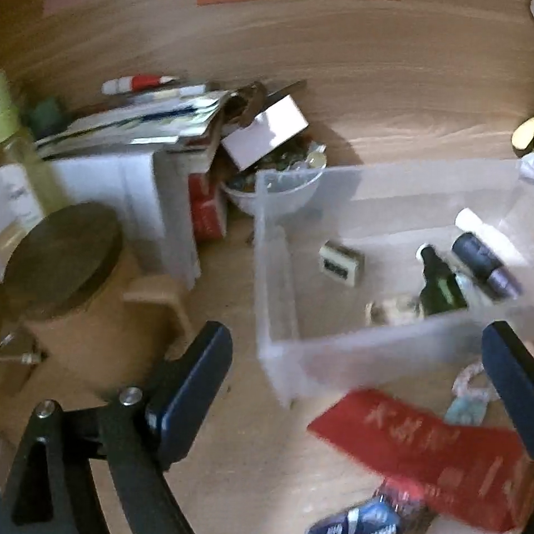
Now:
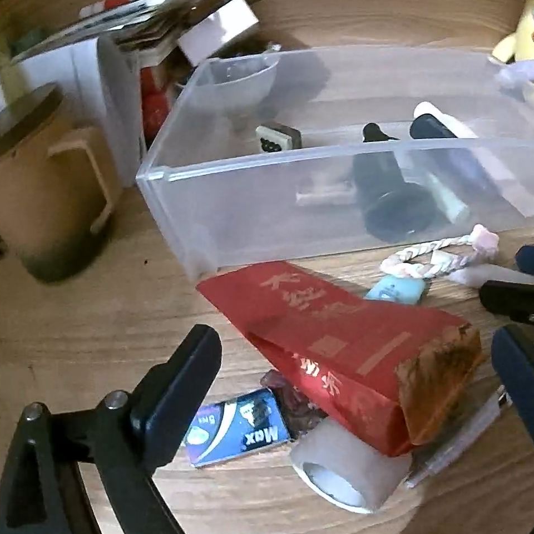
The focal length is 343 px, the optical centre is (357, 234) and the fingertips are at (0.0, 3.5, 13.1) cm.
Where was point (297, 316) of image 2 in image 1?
[409, 451]
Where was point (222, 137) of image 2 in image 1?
[278, 250]
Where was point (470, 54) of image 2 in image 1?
[503, 161]
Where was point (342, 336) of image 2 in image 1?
[456, 468]
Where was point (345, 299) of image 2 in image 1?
[438, 427]
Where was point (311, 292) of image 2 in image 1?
[410, 423]
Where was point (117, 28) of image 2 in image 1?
[169, 139]
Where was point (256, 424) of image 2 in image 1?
[377, 526]
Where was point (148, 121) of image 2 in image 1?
[196, 226]
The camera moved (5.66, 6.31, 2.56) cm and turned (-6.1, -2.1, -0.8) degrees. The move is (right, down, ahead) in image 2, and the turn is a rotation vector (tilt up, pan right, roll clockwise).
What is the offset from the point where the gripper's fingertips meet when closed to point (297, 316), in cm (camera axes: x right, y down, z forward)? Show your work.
Match in image 1: (409, 451)
Lens distortion: too large to triangulate
Depth by eye ~ 13.7 cm
Right of the camera ~ -2.5 cm
Down from the camera ~ 3.4 cm
From the fingertips = (right, down, depth) - fingertips = (-2.5, 3.4, 13.7) - (0.0, 3.5, 13.1) = (-2.5, -0.1, 0.6) cm
Between the fingers? maybe
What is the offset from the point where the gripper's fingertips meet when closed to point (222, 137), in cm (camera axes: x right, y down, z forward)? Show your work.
Match in image 1: (278, 250)
Lens distortion: too large to triangulate
Depth by eye ~ 26.0 cm
Right of the camera ~ -11.2 cm
Down from the camera ~ -8.0 cm
From the fingertips = (right, down, depth) - fingertips = (-11.2, -8.0, 26.0) - (0.0, 3.5, 13.1) = (-11.2, -11.5, 12.9) cm
Between the fingers? no
